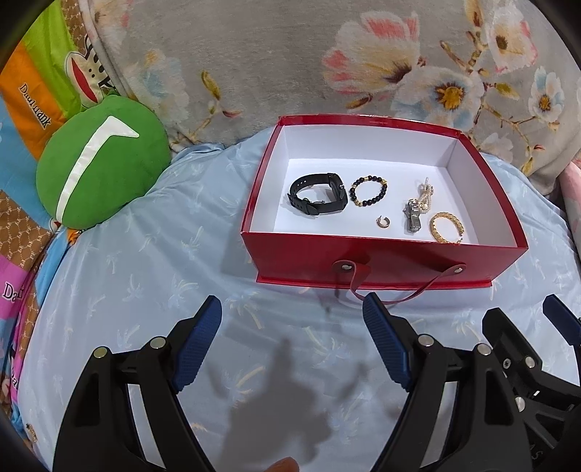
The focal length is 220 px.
line length the surface at (395, 310) to the silver watch at (412, 217): 13.7 cm
the flowered blanket at (290, 65) observed depth: 31.3 cm
camera depth of the red box at (381, 254): 18.8 cm
measured depth of the silver watch at (412, 217): 28.1 cm
est. distance the red box at (381, 254) to the pale blue bedspread at (145, 283): 29.7 cm
camera depth of the pale blue bedspread at (145, 283): 26.0 cm
closest between the surface at (405, 325) and the black watch at (319, 194): The surface at (405, 325)
